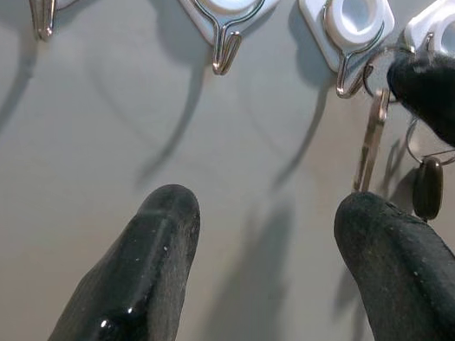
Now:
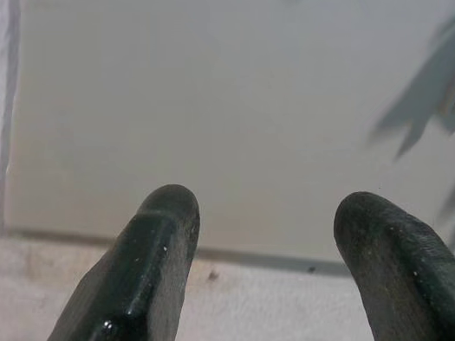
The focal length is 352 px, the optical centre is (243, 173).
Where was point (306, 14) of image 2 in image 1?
hidden
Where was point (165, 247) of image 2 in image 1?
on the gripper
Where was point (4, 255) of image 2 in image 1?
out of view
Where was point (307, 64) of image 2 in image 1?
hidden
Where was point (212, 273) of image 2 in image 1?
out of view
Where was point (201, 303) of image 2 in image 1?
out of view
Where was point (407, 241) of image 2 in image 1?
on the gripper
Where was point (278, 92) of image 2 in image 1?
hidden
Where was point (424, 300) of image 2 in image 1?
on the gripper
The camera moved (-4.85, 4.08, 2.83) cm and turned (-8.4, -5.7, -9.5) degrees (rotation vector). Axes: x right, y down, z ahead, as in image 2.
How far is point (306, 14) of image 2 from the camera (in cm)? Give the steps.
In image 1: hidden, so can't triangulate
Depth ~ 11.9 cm
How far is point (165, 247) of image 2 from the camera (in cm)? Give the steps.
In image 1: it moves with the camera, so can't triangulate
Depth ~ 6.8 cm
